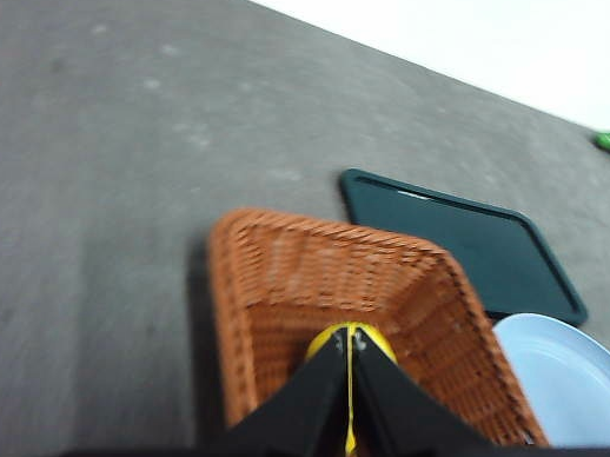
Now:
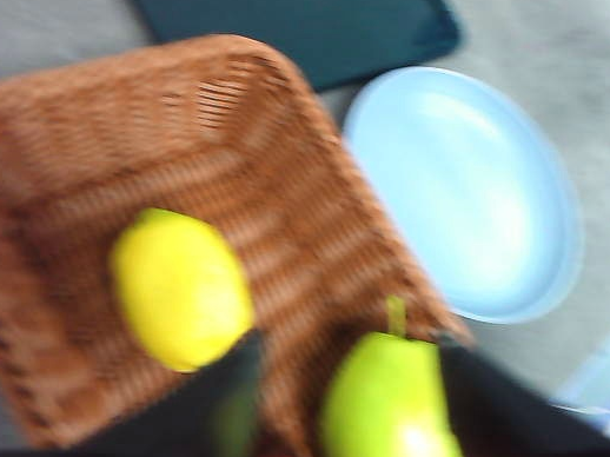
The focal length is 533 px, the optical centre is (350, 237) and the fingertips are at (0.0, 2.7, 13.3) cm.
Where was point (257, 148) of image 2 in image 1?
[415, 323]
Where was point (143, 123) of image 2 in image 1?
[348, 278]
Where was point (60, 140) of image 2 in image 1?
[296, 266]
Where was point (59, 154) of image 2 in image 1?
[289, 276]
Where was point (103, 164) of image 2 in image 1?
[311, 297]
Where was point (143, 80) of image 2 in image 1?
[363, 247]
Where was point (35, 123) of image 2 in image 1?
[290, 246]
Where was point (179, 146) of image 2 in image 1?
[361, 306]
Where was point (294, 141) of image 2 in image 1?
[451, 320]
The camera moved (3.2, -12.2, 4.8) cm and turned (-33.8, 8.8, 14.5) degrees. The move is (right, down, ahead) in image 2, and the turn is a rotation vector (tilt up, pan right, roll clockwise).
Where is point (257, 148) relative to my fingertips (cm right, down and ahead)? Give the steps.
Same point in image 1: (415, 323)
Lens distortion: small
Corrected for the turn = (415, 323) rotated by (33.8, -8.8, -14.5) degrees = (311, -14)
Parallax in y = -14 - 148 = -162 px
Pixels from centre = -14 - 237 = -251 px
Depth = (focal length · move down - pixels from centre · move ahead) / parallax = (533 · (-12.2) - (-251) · 4.8) / (-162) = (-6502.6 - (-1204.8)) / (-162) = -5297.8 / (-162) = 32.7 cm
Right of the camera = (x - centre x) · depth / focal length = (257 - 350) · 32.7 / 533 = -5.7 cm
Down from the camera = (y - centre y) · depth / focal length = (148 - 237) · 32.7 / 533 = -5.5 cm
Offset = (right, down, depth) - fingertips = (-5.7, -5.5, 32.7) - (0.0, 2.7, 13.3) = (-5.7, -8.2, 19.4) cm
Between the fingers? no
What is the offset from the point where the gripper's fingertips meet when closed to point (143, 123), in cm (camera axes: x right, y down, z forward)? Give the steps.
Same point in image 1: (348, 278)
Lens distortion: small
Corrected for the turn = (348, 278) rotated by (33.8, -8.8, -14.5) degrees = (224, -51)
Parallax in y = -51 - 123 = -174 px
Pixels from centre = -51 - 237 = -288 px
Depth = (focal length · move down - pixels from centre · move ahead) / parallax = (533 · (-12.2) - (-288) · 4.8) / (-174) = (-6502.6 - (-1382.4)) / (-174) = -5120.2 / (-174) = 29.4 cm
Right of the camera = (x - centre x) · depth / focal length = (143 - 350) · 29.4 / 533 = -11.4 cm
Down from the camera = (y - centre y) · depth / focal length = (123 - 237) · 29.4 / 533 = -6.3 cm
Offset = (right, down, depth) - fingertips = (-11.4, -6.3, 29.4) - (0.0, 2.7, 13.3) = (-11.4, -9.0, 16.1) cm
Between the fingers? no
